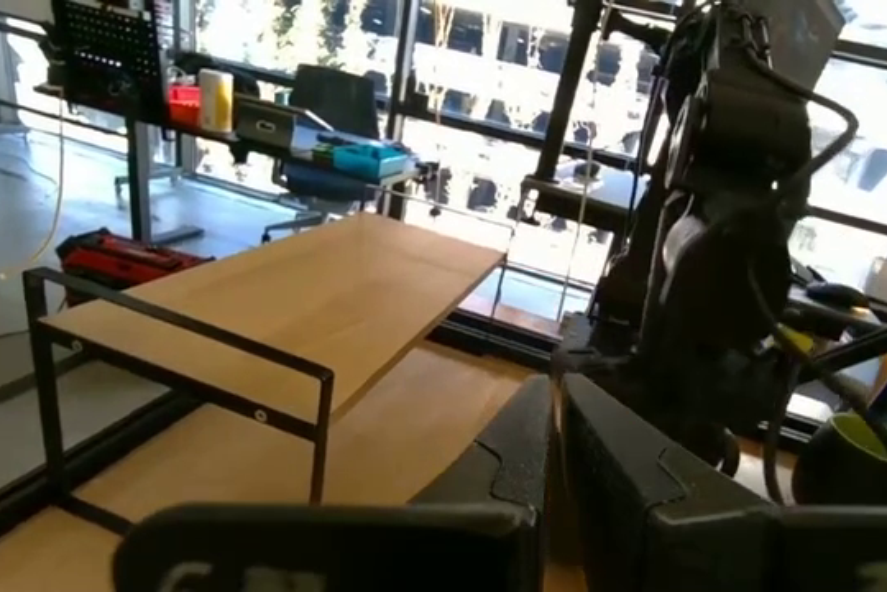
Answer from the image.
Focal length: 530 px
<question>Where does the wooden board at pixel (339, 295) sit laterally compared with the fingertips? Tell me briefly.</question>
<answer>5.9 inches to the left.</answer>
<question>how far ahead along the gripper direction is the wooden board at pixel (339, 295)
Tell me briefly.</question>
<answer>Approximately 12.8 inches.</answer>
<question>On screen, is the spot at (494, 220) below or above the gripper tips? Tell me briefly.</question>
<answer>In the photo, the spot at (494, 220) is above the gripper tips.</answer>
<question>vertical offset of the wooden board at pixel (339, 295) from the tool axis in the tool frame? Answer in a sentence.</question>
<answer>Go 3.6 inches down.</answer>
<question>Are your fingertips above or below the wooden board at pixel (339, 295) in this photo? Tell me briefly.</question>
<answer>The fingertips appear below the wooden board at pixel (339, 295) in the photo.</answer>
